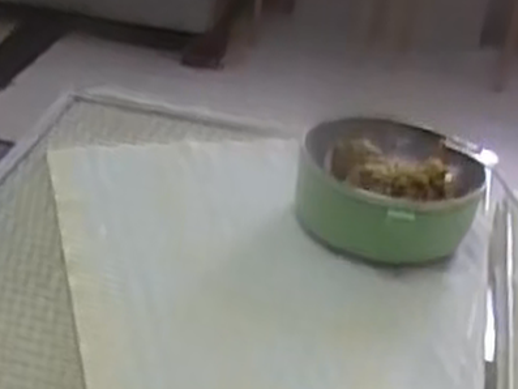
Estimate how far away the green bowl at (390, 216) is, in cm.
82.2
